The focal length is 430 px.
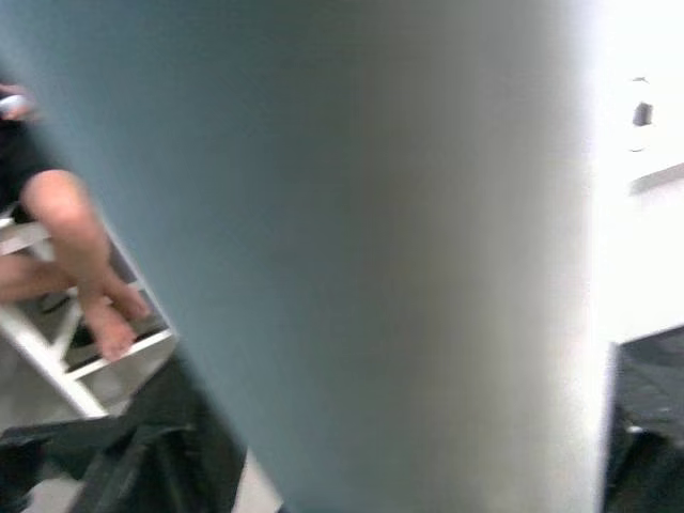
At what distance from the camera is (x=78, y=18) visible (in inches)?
1.46

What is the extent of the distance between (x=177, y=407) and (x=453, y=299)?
1.77 inches

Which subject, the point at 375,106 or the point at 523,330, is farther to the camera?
the point at 523,330

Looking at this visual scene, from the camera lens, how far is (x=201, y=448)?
0.07m

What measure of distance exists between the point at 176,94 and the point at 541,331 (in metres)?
0.06

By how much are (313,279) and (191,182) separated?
0.051ft

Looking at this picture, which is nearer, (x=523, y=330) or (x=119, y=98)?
(x=119, y=98)

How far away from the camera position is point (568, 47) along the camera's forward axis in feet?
0.13

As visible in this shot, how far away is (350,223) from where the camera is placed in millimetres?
41

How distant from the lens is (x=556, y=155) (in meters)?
0.04

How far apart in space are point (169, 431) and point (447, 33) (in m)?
0.06

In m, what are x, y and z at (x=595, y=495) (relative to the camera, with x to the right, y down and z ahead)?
(0.040, 0.038, 0.068)

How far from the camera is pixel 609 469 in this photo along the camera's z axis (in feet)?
0.21

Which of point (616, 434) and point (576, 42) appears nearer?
point (576, 42)

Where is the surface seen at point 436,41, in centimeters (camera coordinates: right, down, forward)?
(0.8, -1.9, 3.8)

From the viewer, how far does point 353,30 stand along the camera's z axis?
0.121ft

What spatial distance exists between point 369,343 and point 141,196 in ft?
0.13

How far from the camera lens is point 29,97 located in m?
0.07

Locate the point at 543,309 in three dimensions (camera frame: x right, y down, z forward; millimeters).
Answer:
(29, 8, 62)

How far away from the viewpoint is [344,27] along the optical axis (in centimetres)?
3.7
